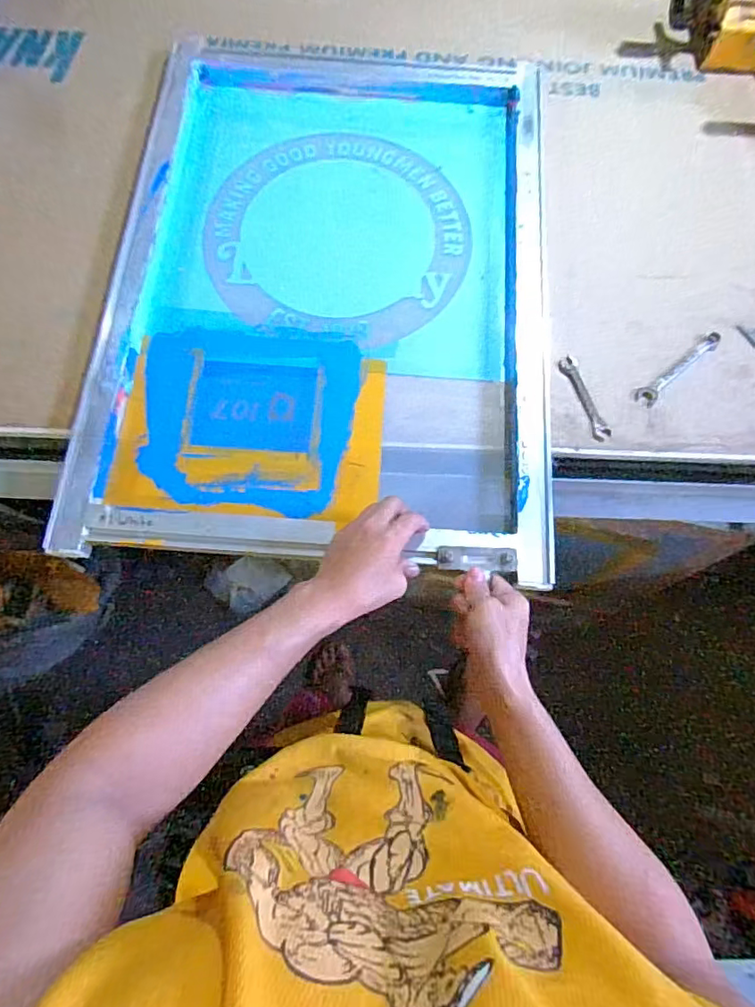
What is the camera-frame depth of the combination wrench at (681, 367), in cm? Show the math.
Edge pixels: (639, 402), (717, 331)
Actual span across the line of sight ≈ 13.2 cm
Apparent span = √((717 − 639)² + (402 − 331)²) = 105 px
Focal length ≈ 520 px
Depth = focal length × actual span ÷ apparent span = 520 × 13.2 ÷ 105 = 65.4 cm
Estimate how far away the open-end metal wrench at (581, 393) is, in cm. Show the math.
Edge pixels: (563, 357), (604, 441)
Actual span across the line of sight ≈ 11.4 cm
Apparent span = √((604 − 563)² + (441 − 357)²) = 93 px
Depth = focal length × actual span ÷ apparent span = 520 × 11.4 ÷ 93 = 63.7 cm
